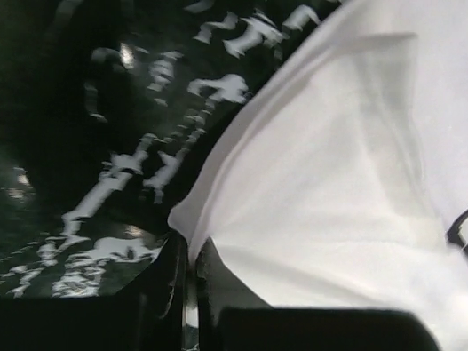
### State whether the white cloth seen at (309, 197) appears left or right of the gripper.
right

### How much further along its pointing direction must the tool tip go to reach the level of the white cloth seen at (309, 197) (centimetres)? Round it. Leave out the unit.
2

